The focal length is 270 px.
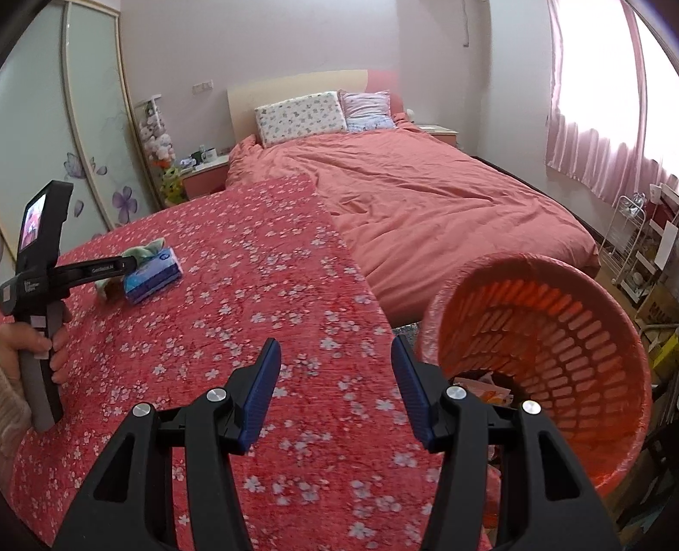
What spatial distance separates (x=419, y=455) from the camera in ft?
0.394

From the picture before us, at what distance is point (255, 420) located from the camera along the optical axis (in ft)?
0.247

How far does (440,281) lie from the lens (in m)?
0.592

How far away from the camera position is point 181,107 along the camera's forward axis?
1553 millimetres

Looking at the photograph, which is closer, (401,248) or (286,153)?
(401,248)

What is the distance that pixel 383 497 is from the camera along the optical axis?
10.3cm

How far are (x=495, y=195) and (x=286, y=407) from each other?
1.109 metres

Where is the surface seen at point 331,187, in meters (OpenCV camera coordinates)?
(-0.032, -0.361, 1.043)

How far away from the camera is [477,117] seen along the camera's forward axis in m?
2.297

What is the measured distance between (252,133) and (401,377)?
2.194 metres

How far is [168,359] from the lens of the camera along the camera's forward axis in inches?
6.97

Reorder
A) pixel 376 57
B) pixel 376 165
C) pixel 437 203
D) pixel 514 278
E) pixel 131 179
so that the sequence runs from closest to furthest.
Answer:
pixel 514 278 < pixel 437 203 < pixel 376 165 < pixel 131 179 < pixel 376 57

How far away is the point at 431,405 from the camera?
72 mm

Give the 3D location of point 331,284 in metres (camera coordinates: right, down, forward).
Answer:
(-0.007, 0.008, 0.233)

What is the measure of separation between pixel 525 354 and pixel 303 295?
333mm

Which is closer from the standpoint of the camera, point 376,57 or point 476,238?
point 476,238

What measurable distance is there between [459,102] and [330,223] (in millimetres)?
2839

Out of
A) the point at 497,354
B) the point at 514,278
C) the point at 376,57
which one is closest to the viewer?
the point at 514,278

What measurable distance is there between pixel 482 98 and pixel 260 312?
321.2 centimetres

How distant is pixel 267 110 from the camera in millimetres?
1661

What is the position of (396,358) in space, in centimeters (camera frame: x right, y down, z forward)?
(2.4, 3.5, 10.8)

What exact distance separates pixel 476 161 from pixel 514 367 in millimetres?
1328
